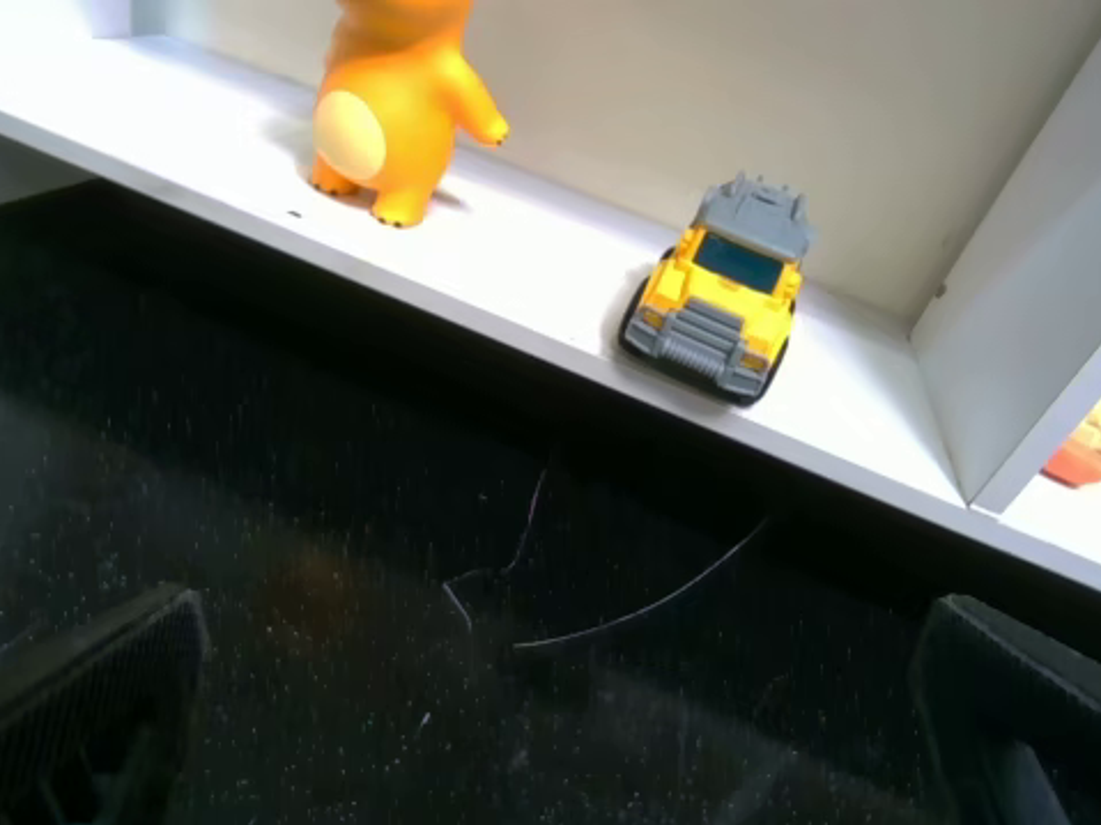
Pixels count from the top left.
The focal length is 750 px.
What distance is the toy truck located at (709,318) from the camera at? In inches, please. A rough figure will do. Format: JSON
=> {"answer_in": 11}
How far should the jaws open to grab the toy truck located at (709,318)? In inches, please. A rough figure will do. Format: JSON
=> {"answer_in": 2}
